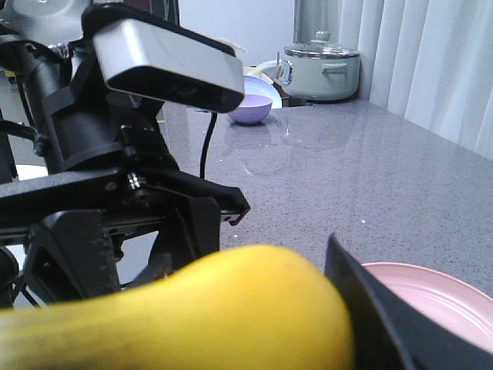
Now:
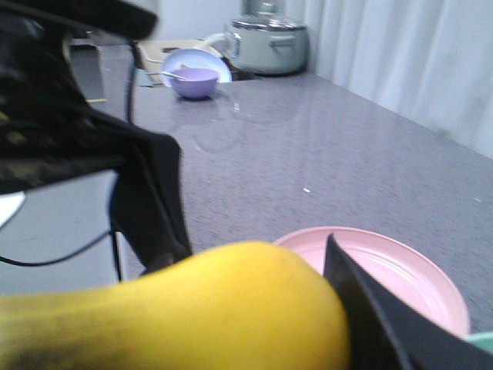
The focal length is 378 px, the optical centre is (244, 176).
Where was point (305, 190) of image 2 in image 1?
[361, 221]
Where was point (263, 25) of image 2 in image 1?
[315, 53]
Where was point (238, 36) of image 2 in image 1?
[290, 63]
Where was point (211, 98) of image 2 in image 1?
[263, 123]
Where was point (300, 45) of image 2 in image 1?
[352, 72]
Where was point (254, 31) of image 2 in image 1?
[307, 58]
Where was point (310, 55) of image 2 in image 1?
[362, 83]
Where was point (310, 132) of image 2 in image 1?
[365, 161]
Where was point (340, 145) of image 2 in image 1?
[397, 175]
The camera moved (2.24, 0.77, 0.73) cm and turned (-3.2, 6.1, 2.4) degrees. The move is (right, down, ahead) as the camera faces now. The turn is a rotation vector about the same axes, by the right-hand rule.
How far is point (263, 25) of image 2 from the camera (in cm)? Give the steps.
Match in image 1: (315, 53)
Lens distortion: small
Corrected for the turn = (315, 53) rotated by (3.2, -6.1, -2.4) degrees = (269, 29)
Parallax in x = 269 - 263 = 6 px, too small to triangulate
Depth: about 116.1 cm
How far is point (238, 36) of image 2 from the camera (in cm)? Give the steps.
Match in image 1: (290, 63)
Lens distortion: small
Corrected for the turn = (290, 63) rotated by (3.2, -6.1, -2.4) degrees = (245, 39)
Parallax in x = 245 - 238 = 7 px, too small to triangulate
Depth: about 118.8 cm
